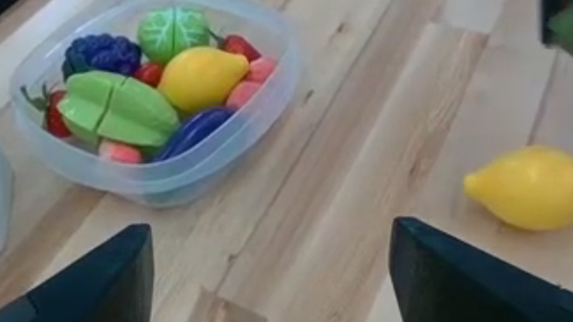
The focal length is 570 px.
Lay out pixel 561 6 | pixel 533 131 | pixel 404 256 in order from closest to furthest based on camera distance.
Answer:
pixel 404 256
pixel 561 6
pixel 533 131

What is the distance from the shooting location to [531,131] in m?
0.366

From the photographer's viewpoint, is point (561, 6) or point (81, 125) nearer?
point (561, 6)

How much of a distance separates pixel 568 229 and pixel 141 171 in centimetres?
22.9

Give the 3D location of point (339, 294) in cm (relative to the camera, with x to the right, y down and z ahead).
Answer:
(2.6, 6.9, 30.4)

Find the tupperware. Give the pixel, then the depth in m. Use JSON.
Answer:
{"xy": [157, 97], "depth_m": 0.350}

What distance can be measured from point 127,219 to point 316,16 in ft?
0.735

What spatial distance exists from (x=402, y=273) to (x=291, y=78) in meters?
0.260

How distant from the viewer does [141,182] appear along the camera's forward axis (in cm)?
30.4

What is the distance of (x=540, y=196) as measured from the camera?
11.87 inches

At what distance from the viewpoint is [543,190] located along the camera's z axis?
0.301 meters

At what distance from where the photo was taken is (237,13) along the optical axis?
1.302ft

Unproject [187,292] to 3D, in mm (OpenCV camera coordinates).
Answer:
(-55, 72, 308)

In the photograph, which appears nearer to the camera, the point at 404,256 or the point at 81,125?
the point at 404,256

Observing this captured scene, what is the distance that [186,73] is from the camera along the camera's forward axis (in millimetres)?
355

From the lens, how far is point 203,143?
1.018ft

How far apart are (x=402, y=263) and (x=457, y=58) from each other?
33.6 centimetres

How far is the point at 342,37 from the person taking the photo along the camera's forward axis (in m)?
0.438
